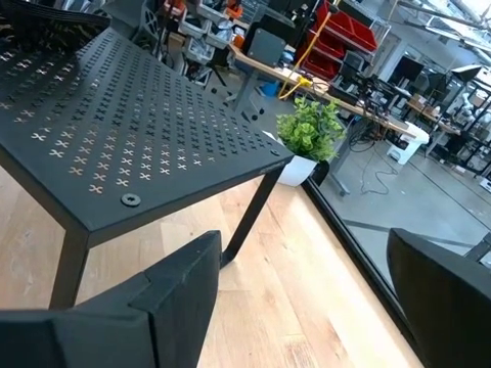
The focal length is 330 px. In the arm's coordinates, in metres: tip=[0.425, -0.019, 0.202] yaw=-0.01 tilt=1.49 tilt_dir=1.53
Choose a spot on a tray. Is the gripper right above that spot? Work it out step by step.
Tray: pixel (38, 25)
Where the gripper would land: below the image
Gap right in the image ≈ -0.194 m
Gap up in the image ≈ 0.178 m
Image right, in the arm's axes = (cos(yaw), sin(yaw)) = (cos(-0.01), sin(-0.01)) = (1.000, -0.010)
Image up, in the arm's axes = (-sin(yaw), cos(yaw)) = (0.010, 1.000)
Move = gap right × image right + gap up × image up = -0.194 × (1.000, -0.010) + 0.178 × (0.010, 1.000) = (-0.192, 0.180) m
Target = tip + move = (0.425, -0.019) + (-0.192, 0.180) = (0.233, 0.161) m
Distance to move = √((-0.192)² + 0.180²) = 0.263 m
Lined up (within 0.02 m)? 0.263 ≥ 0.02, so no
